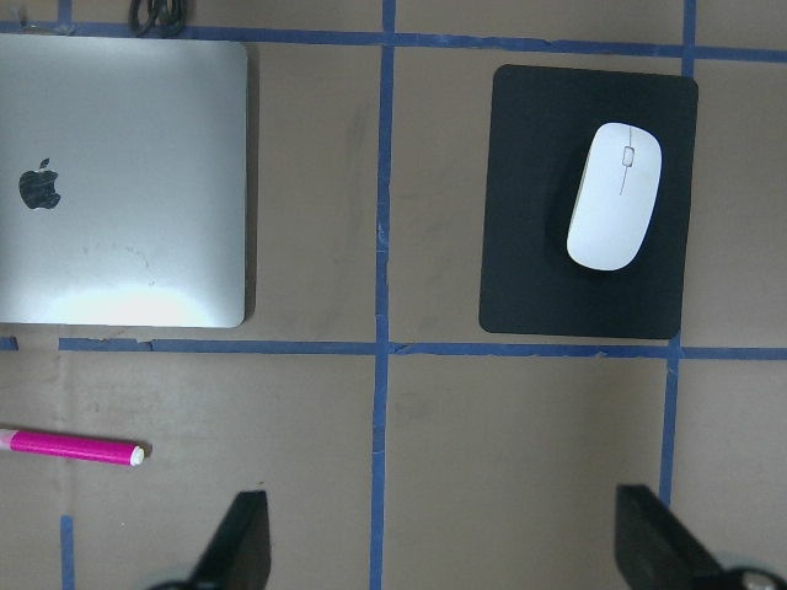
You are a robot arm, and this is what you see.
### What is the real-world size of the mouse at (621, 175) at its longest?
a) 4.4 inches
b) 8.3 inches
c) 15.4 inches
a)

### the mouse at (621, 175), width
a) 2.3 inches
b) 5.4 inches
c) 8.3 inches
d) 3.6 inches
a)

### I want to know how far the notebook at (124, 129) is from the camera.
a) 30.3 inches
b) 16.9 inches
b)

